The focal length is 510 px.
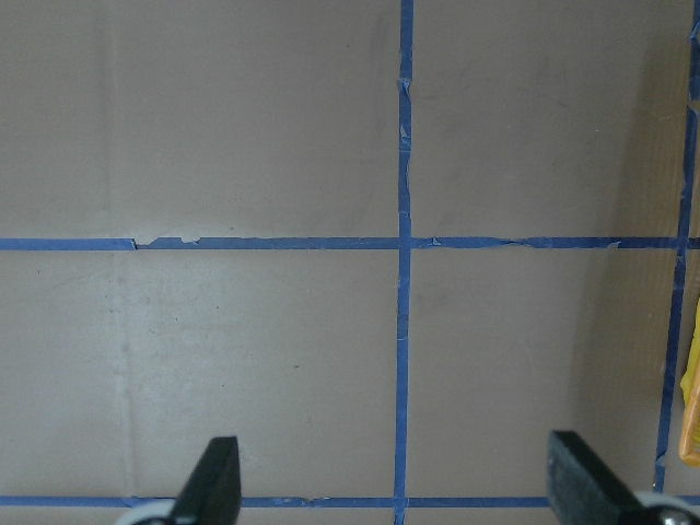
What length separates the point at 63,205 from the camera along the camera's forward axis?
1.398ft

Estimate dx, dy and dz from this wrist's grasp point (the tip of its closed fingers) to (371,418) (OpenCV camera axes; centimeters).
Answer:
(0.2, 8.2, 29.1)

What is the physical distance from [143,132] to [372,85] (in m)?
0.193

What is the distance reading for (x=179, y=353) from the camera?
443mm

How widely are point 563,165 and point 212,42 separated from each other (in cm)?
30.5

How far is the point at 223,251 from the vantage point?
43.1 centimetres

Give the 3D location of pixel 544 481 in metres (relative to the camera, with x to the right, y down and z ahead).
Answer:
(0.170, 0.202, 0.458)

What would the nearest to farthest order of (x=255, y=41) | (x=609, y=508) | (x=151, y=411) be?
(x=609, y=508), (x=255, y=41), (x=151, y=411)

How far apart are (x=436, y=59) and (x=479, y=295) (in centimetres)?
19.9

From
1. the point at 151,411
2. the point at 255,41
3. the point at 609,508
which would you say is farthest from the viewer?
the point at 151,411

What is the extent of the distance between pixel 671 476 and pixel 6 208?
0.633 m

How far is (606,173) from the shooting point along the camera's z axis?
1.381 ft

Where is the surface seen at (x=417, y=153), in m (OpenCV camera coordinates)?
(0.050, -0.088, 0.419)

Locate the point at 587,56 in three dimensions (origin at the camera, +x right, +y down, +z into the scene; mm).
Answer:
(187, -164, 408)

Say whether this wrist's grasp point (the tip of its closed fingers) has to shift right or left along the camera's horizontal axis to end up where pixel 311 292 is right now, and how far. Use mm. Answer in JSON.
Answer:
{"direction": "left", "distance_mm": 50}

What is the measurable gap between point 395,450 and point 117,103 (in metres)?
0.381

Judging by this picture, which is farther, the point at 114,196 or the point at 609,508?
the point at 114,196

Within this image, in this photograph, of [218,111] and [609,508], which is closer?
[609,508]

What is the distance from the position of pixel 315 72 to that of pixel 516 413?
1.118 feet

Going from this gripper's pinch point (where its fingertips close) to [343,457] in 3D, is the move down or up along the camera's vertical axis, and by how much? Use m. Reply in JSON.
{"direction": "down", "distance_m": 0.119}

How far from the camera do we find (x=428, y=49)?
40.8cm

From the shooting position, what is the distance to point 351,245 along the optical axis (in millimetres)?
430

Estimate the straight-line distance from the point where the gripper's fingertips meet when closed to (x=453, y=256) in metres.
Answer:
0.287

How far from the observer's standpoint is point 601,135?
16.41 inches

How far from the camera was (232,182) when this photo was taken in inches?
16.65

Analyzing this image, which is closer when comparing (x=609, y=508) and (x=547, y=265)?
(x=609, y=508)

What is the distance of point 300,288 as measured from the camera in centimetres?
43.5
